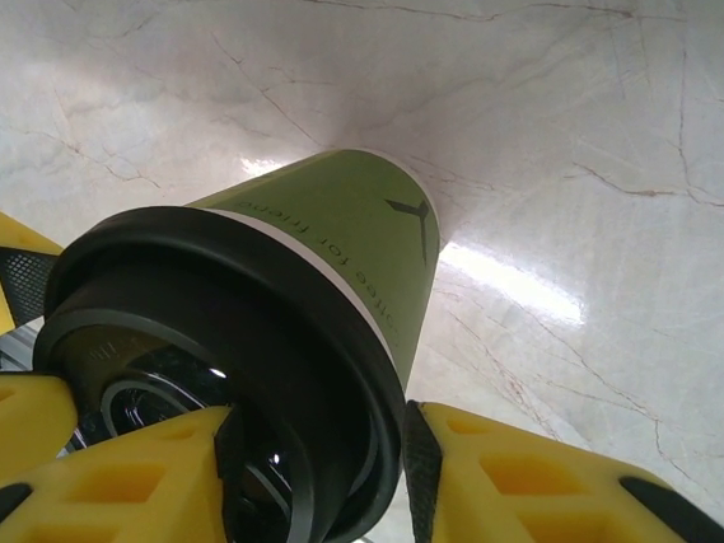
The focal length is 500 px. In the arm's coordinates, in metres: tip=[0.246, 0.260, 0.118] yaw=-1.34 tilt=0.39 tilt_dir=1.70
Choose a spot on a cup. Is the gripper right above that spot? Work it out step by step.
Cup: at (346, 225)
Going straight down, the gripper lands at: (322, 428)
Error right in the picture ≈ -0.008 m (measured in the arm's xy plane; from this camera angle, the point appears right of the landing spot)
Error up in the picture ≈ 0.026 m
Picture right, in the arm's axes = (cos(yaw), sin(yaw)) = (cos(-1.34), sin(-1.34)) = (0.229, -0.973)
Picture up, in the arm's axes = (-sin(yaw), cos(yaw)) = (0.973, 0.229)
Move = error right × picture right + error up × picture up = -0.008 × (0.229, -0.973) + 0.026 × (0.973, 0.229) = (0.023, 0.014) m
New position = tip + move = (0.246, 0.260) + (0.023, 0.014) = (0.269, 0.274) m
Distance to move = √(0.023² + 0.014²) = 0.027 m
Lined up (within 0.02 m)? 0.027 ≥ 0.02, so no
